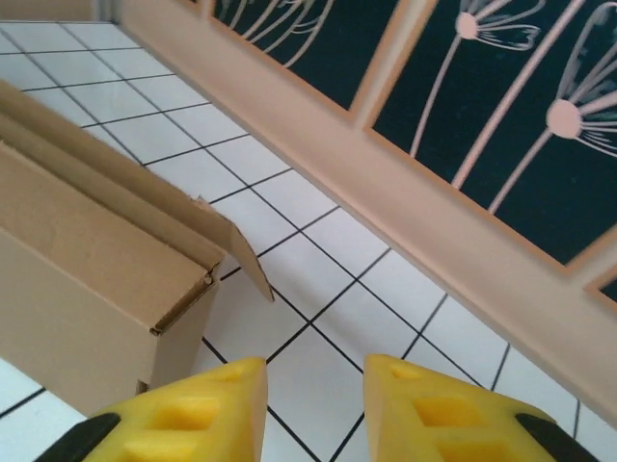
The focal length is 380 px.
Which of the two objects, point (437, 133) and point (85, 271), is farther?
point (437, 133)

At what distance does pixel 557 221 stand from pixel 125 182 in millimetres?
462

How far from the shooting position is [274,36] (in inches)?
22.97

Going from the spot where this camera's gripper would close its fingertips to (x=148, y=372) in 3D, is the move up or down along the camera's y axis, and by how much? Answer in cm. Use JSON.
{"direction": "down", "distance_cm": 4.1}

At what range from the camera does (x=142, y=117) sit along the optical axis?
1.861ft

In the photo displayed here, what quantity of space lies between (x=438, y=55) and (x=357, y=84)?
116 mm

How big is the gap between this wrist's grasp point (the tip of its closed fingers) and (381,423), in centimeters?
2.3

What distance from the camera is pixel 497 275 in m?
0.514

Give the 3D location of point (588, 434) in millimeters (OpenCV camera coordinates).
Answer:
(325, 232, 438)

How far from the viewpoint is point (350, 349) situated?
0.408 meters

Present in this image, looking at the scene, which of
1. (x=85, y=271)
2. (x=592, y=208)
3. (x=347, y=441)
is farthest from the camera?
(x=592, y=208)

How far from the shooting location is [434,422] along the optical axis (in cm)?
7.1

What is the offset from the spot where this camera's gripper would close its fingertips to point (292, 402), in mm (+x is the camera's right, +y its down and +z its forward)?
(-16, 119, 254)

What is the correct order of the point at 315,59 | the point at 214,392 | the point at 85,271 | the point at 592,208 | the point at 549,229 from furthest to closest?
the point at 315,59, the point at 549,229, the point at 592,208, the point at 85,271, the point at 214,392

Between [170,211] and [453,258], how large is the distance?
17.08 inches

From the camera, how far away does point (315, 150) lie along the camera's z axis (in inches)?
24.28

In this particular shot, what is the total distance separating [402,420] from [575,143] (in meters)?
0.461

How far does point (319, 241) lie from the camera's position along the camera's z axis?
0.511m

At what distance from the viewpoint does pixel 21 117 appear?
23.4cm

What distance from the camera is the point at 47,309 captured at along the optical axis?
0.214 meters

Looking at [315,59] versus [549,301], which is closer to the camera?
[549,301]

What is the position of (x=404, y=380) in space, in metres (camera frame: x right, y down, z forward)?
(0.019, 0.029, 0.075)

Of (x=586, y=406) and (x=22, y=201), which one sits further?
(x=586, y=406)

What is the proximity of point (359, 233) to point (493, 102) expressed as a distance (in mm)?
236

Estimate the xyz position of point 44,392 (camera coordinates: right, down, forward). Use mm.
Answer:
(-200, 120, 287)

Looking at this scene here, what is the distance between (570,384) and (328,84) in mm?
525

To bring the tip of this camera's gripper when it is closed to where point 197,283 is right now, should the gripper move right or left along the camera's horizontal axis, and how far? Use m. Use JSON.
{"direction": "left", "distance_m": 0.063}
